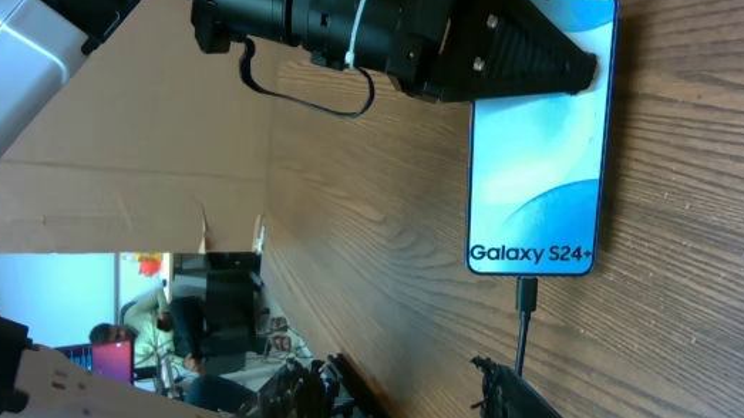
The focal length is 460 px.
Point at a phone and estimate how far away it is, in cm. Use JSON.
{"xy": [539, 134], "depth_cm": 25.0}
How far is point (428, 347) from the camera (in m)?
0.430
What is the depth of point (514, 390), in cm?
7.8
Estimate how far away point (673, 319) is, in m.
0.246
